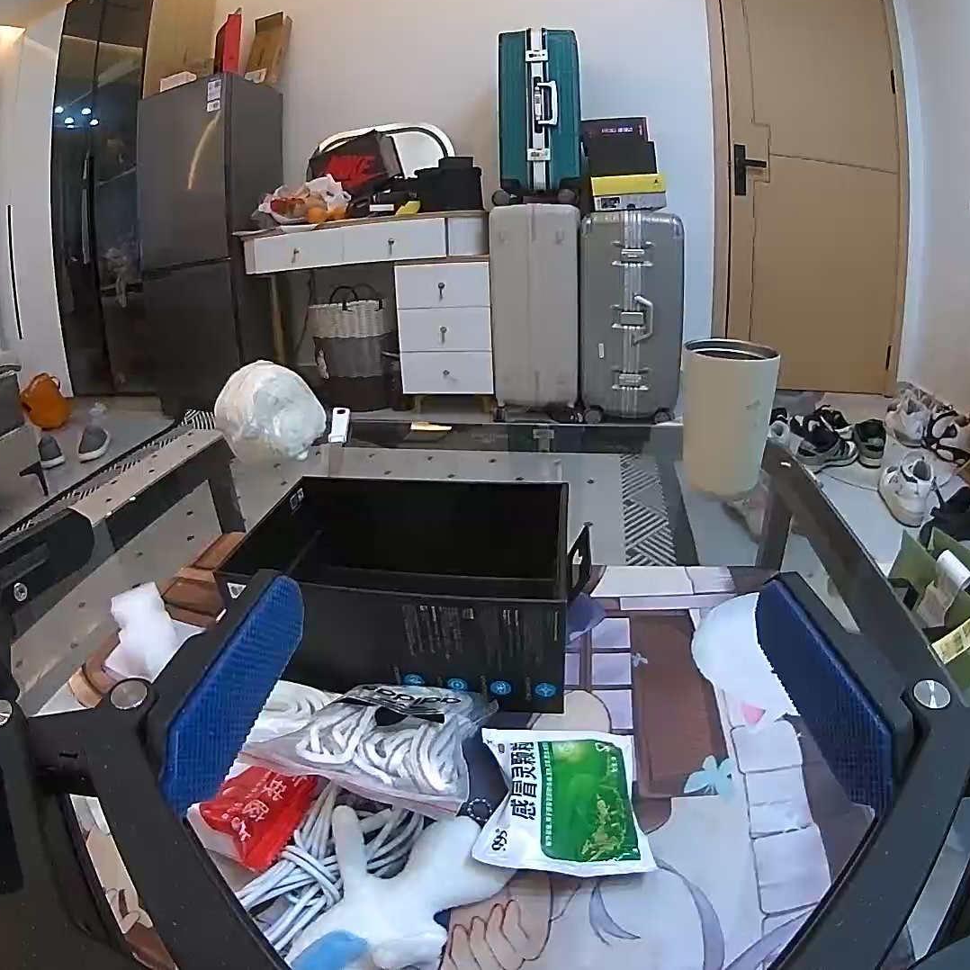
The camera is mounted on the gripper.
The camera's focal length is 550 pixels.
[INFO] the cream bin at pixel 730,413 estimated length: 14.0 cm
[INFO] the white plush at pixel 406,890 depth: 13.9 cm
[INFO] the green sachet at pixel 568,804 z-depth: 18.0 cm
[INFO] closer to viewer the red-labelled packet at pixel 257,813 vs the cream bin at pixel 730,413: the red-labelled packet
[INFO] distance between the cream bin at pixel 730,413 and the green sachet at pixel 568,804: 32.3 cm
